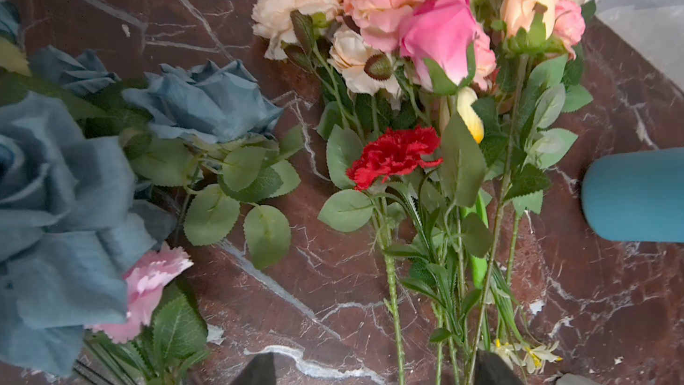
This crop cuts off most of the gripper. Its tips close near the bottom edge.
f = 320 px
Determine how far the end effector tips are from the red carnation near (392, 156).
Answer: Around 140 millimeters
